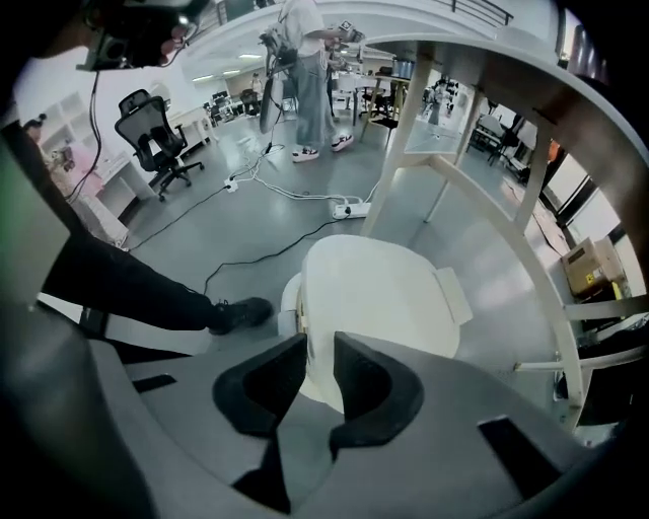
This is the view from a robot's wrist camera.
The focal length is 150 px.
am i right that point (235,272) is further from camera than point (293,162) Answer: no
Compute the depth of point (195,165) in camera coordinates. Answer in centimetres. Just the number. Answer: 140.5
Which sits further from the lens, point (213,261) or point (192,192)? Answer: point (192,192)
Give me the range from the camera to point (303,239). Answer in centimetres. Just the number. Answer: 79.5
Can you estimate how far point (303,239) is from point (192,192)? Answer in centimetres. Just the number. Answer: 139.7
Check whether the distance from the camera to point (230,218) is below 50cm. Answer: no
